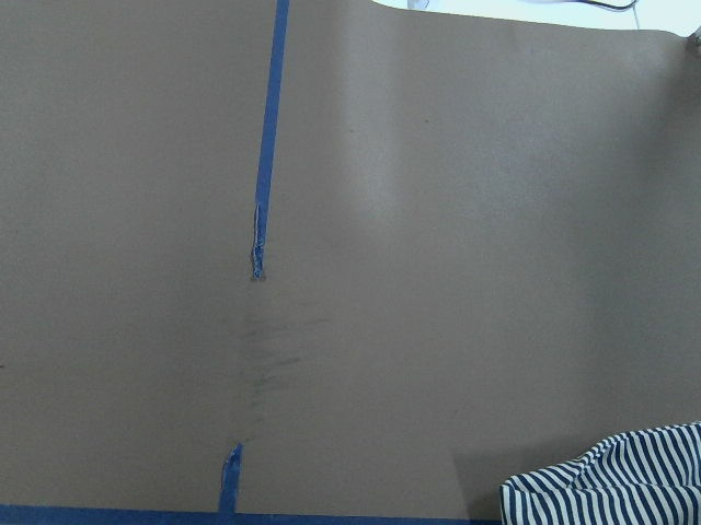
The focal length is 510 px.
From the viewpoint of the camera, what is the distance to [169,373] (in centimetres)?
31.2

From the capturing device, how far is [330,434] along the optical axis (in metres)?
0.308

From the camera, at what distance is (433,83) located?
0.413 meters

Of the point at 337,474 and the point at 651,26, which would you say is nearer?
the point at 337,474

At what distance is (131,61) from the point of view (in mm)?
394

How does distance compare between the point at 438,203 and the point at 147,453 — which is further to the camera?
the point at 438,203

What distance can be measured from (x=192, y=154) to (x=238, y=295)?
114mm

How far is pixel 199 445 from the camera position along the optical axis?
29.9 centimetres

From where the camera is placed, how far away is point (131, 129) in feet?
1.221

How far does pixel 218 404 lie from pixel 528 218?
0.252 m

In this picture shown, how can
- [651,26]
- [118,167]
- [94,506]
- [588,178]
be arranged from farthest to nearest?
[651,26], [588,178], [118,167], [94,506]

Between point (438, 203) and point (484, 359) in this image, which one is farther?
point (438, 203)

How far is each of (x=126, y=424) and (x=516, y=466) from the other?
235 millimetres

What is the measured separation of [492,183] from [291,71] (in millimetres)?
180

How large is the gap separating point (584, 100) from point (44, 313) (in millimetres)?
433

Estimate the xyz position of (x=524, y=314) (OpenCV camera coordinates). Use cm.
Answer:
(11.8, 3.3, 34.8)

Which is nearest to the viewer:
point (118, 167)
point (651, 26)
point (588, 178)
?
point (118, 167)

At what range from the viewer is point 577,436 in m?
0.321

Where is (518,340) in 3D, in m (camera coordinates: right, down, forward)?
(0.112, 0.050, 0.341)

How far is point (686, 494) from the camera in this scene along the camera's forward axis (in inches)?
11.49

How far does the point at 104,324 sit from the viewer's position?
1.047 feet

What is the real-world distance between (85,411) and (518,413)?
0.263m

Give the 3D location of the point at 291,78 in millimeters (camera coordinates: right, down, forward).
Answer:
(-47, -148, 402)
